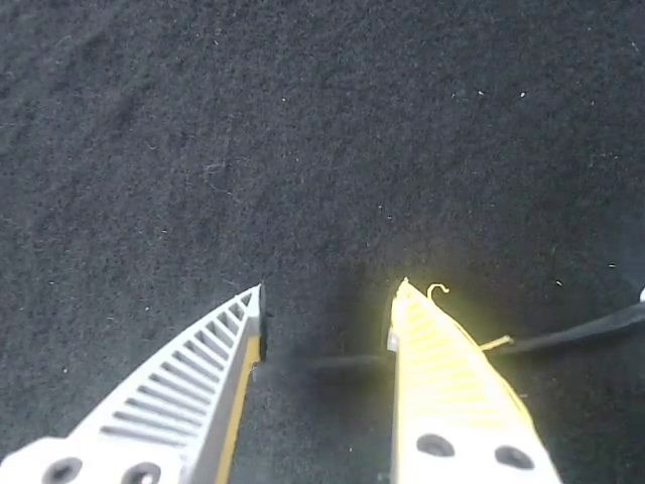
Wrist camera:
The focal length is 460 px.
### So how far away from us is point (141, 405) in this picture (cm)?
8.3 cm

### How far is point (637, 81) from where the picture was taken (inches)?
6.7 in

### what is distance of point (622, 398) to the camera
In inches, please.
5.8 in

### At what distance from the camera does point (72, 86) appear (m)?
0.177 m

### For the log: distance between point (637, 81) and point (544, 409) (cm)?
12.4 cm

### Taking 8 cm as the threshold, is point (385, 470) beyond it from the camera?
yep

